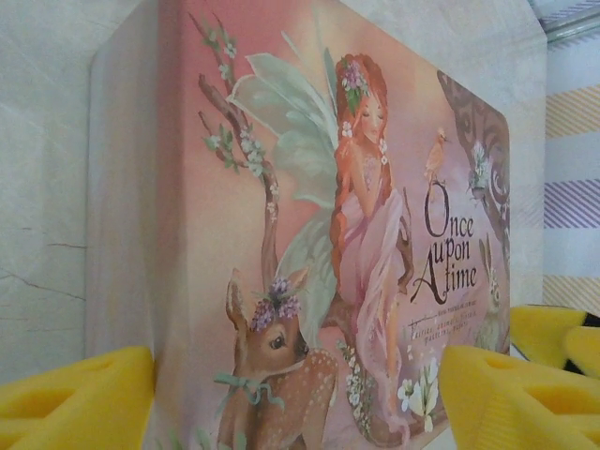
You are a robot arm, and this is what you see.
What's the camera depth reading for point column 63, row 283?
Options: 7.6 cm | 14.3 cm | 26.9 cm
14.3 cm
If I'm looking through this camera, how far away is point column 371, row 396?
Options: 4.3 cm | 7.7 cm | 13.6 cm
13.6 cm
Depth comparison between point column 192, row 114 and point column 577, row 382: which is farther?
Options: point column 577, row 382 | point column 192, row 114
point column 192, row 114
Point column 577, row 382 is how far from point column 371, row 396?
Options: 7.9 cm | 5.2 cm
7.9 cm
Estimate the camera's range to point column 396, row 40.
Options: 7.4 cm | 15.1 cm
15.1 cm
